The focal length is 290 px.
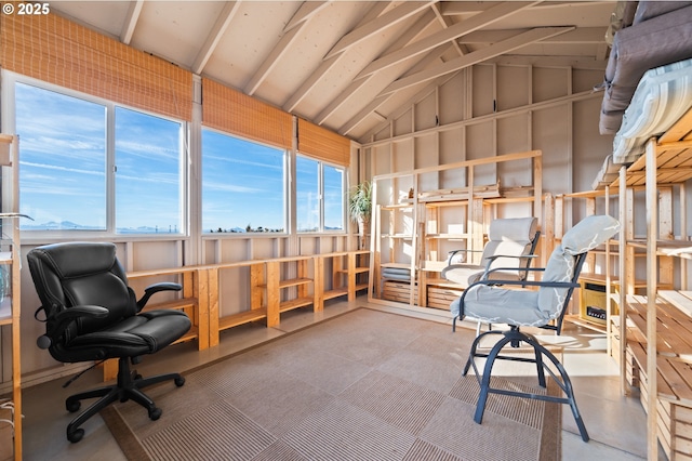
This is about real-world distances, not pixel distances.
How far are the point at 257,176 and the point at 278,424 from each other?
2.83 metres

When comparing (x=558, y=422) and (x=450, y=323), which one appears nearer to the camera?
(x=558, y=422)

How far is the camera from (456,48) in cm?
372

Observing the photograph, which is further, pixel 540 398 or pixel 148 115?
pixel 148 115

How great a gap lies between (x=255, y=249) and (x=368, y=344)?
180cm

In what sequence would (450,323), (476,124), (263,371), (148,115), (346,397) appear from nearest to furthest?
(346,397) < (263,371) < (148,115) < (450,323) < (476,124)

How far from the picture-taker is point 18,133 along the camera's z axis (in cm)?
210

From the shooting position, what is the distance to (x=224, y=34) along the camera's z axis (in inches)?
111

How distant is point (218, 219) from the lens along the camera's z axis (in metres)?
3.28

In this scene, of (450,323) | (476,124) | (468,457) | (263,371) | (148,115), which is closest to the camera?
(468,457)

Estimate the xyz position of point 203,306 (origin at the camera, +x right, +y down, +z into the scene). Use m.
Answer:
(-1.34, 0.72, 2.71)

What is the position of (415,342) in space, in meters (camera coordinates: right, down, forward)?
(0.67, 1.08, 2.79)

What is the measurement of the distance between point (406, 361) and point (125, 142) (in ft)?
10.3

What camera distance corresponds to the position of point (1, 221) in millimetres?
1875

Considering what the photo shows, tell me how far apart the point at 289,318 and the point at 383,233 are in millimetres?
2244

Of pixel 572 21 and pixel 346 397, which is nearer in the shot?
pixel 346 397

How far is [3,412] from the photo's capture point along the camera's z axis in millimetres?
1396

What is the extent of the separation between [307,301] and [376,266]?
1267 mm

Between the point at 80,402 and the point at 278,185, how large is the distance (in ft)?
9.21

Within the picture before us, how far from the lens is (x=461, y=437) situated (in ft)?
4.97

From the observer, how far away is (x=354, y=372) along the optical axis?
221cm

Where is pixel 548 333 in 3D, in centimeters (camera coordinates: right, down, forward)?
(207, 106, 295)

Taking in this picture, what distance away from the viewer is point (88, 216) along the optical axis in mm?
2396
